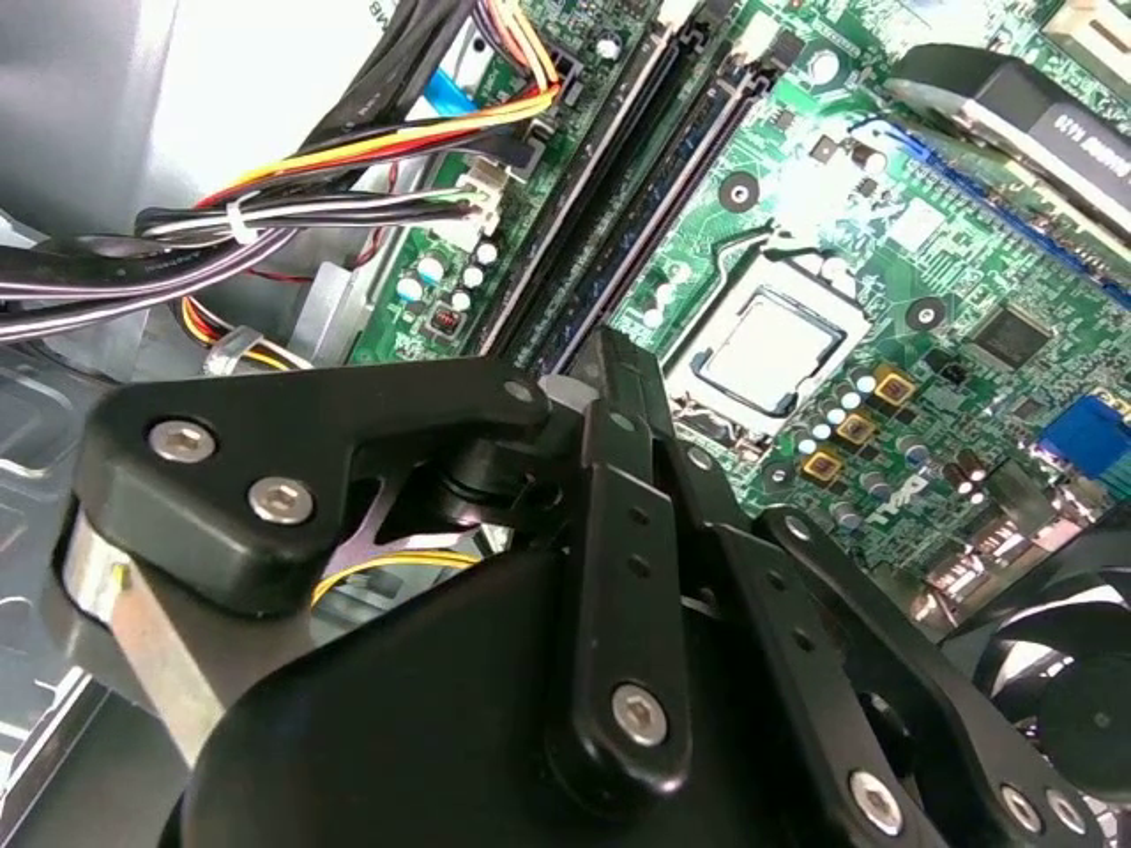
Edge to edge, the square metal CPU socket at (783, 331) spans 55 mm.
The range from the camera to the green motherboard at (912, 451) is 244 mm.
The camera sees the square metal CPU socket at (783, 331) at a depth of 225 mm.
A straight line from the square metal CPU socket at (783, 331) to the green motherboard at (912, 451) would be 68 mm long.
